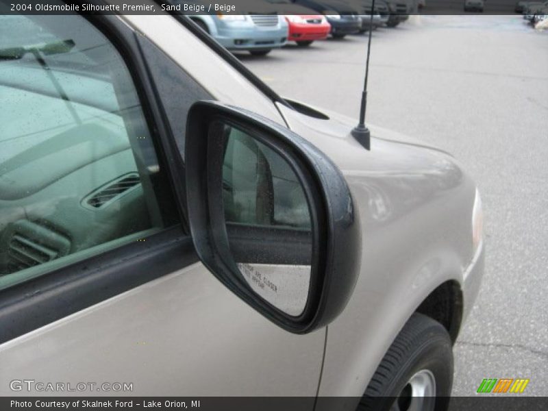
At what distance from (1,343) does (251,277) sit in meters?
0.47

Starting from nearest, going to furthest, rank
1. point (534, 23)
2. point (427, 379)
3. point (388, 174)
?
1. point (388, 174)
2. point (427, 379)
3. point (534, 23)

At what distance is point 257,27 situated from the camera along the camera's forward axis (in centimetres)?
1173

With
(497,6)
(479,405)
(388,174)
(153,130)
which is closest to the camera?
(153,130)

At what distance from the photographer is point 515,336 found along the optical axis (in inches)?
129

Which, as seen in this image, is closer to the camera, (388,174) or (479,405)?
(388,174)

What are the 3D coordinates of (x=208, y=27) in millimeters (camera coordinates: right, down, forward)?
(-1223, -3324, 11180)

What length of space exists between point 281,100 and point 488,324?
225 cm

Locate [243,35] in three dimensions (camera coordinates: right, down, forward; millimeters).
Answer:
(-590, -3292, 11562)

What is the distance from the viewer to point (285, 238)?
118cm

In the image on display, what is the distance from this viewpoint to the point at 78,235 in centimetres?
123

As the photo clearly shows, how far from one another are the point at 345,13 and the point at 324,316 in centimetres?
1674

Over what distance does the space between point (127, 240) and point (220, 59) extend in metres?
0.51

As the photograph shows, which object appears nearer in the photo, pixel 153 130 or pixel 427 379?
pixel 153 130

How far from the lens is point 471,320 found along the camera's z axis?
3.42 meters

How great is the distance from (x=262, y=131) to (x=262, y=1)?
419 inches

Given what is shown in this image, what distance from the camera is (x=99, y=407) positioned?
1.13 meters

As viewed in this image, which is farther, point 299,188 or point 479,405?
point 479,405

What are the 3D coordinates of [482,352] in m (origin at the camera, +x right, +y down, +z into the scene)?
(1.09, 0.77, 3.14)

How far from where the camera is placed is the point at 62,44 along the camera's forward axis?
124cm

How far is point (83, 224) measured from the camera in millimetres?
1240

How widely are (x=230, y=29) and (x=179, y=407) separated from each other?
1087 cm

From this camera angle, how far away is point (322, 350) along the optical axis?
153cm
